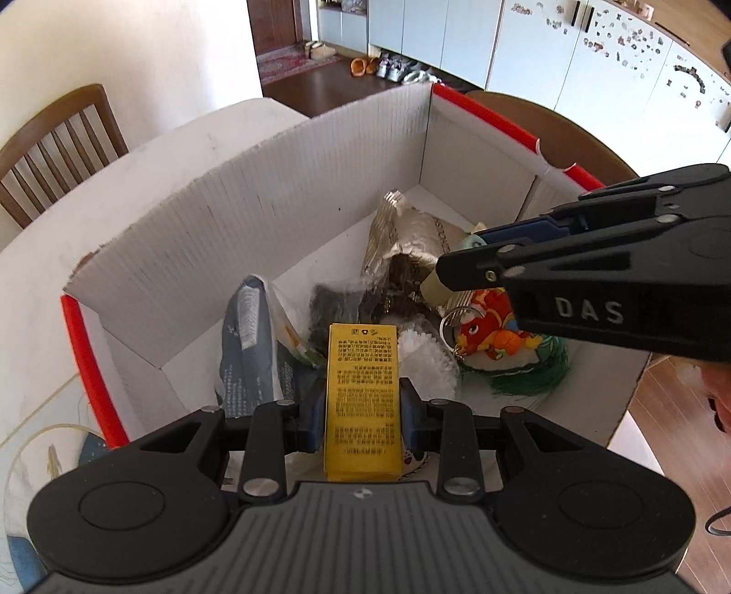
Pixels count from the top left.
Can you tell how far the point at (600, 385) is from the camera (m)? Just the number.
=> 0.142
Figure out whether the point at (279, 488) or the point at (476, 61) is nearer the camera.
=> point at (279, 488)
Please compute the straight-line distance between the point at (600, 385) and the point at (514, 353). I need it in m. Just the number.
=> 0.056
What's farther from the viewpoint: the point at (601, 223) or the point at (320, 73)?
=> point at (320, 73)
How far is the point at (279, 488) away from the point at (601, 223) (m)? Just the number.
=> 0.157
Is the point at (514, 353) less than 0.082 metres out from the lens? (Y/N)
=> N
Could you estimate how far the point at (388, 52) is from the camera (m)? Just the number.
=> 1.917
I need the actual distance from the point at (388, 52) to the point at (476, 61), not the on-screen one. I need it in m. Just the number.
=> 0.770
